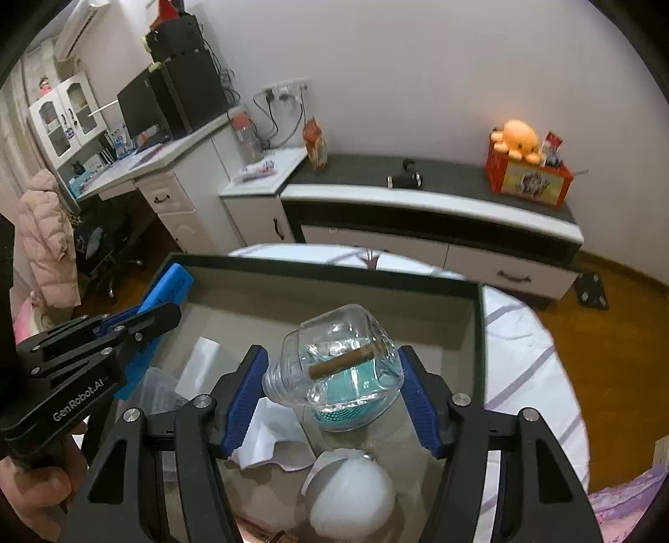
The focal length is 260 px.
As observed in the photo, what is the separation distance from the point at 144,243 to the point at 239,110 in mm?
1474

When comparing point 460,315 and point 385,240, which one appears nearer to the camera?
point 460,315

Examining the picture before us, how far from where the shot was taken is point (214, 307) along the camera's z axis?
9.69 inches

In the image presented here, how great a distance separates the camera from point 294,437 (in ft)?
0.449

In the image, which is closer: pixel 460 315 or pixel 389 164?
pixel 460 315

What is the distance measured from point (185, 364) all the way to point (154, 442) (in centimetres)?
17.7

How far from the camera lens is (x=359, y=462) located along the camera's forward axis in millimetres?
93

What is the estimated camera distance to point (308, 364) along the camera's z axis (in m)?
0.102

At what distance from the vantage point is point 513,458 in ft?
0.165

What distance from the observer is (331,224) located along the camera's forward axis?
981 mm

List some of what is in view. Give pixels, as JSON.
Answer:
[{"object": "clear jar", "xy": [339, 359]}]

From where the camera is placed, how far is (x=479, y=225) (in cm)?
73.9

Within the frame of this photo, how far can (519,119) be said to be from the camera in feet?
2.119

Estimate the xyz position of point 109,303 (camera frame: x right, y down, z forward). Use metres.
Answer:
(-1.650, 0.131, 1.407)

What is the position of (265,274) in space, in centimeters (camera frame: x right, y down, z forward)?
(-5.3, -1.0, 20.9)

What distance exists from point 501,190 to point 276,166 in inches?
36.67

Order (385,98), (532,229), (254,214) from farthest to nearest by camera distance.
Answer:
(254,214) → (385,98) → (532,229)

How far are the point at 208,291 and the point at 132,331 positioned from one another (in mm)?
144
